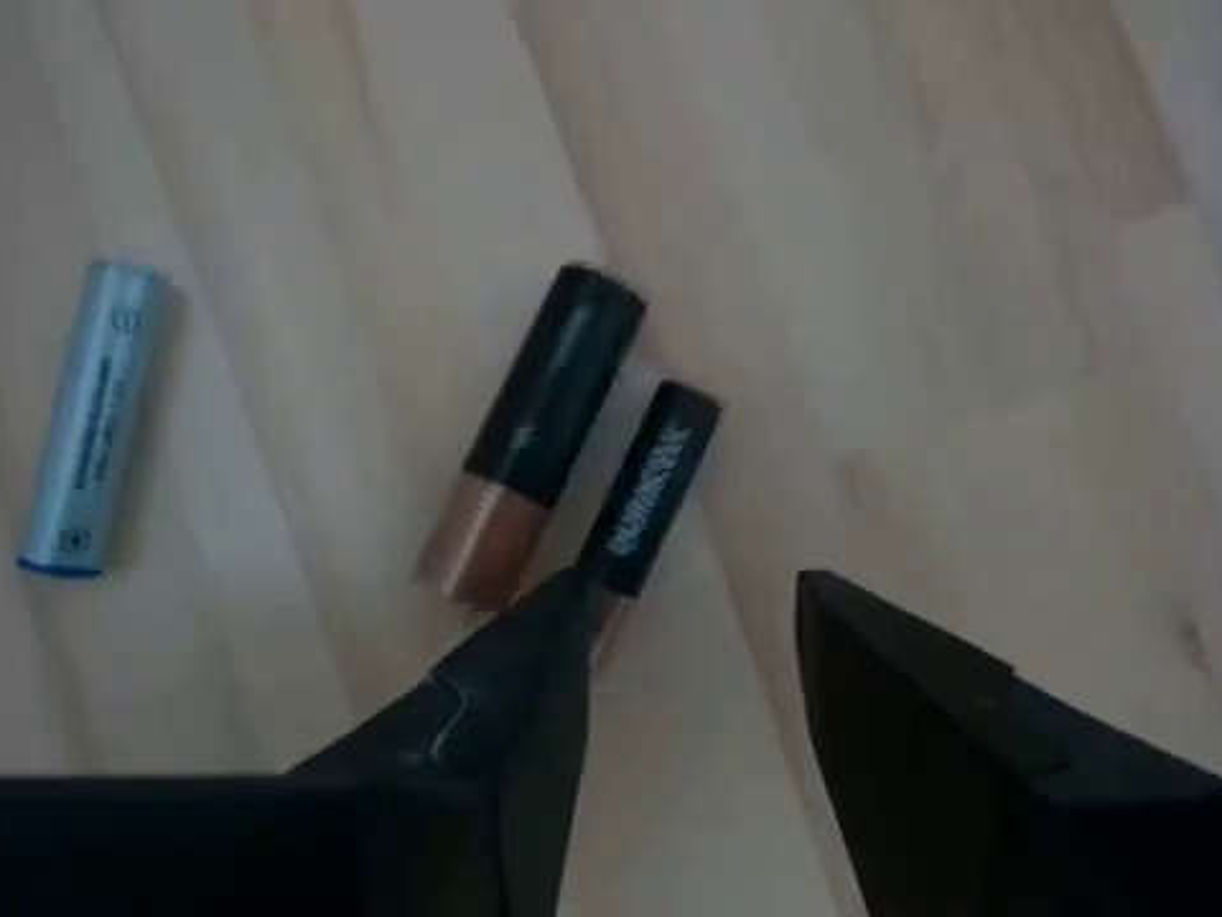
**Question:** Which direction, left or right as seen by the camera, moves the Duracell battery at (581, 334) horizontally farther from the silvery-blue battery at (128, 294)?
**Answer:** Right.

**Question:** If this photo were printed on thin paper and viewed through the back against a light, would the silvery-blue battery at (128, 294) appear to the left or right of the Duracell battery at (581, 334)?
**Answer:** Right.

